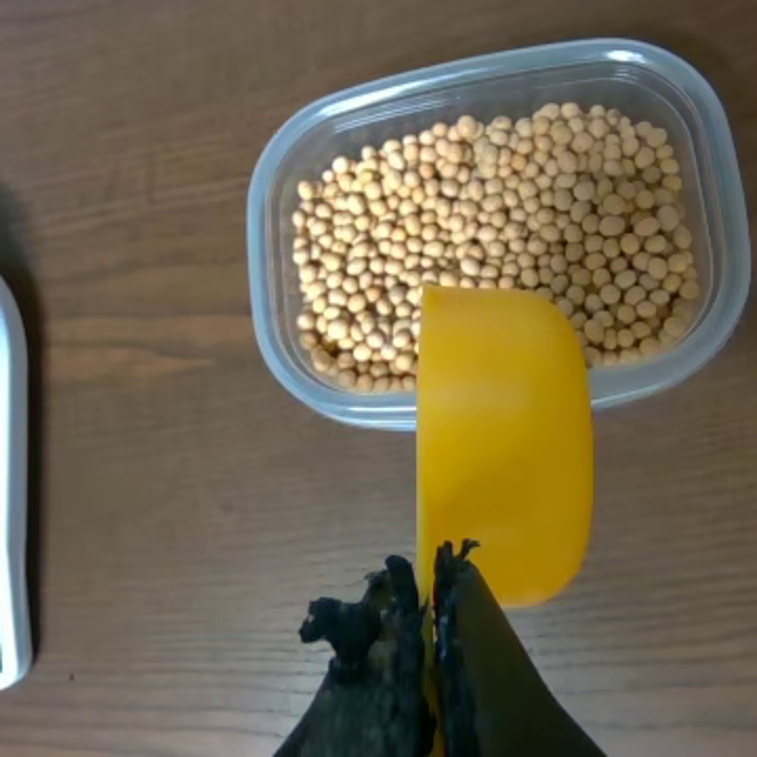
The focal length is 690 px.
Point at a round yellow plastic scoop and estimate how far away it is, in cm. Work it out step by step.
Position in the image: (503, 396)
Edge pixels: (417, 446), (591, 446)
Apparent span = 591 - 417 = 174 px
True span: about 3.0 cm
Depth = focal length * true span / apparent span = 690 * 3.0 / 174 = 11.9 cm
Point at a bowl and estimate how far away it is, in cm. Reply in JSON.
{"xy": [625, 74], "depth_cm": 22.3}
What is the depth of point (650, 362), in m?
0.207
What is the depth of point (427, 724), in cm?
6.3
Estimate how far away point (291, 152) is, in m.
0.240
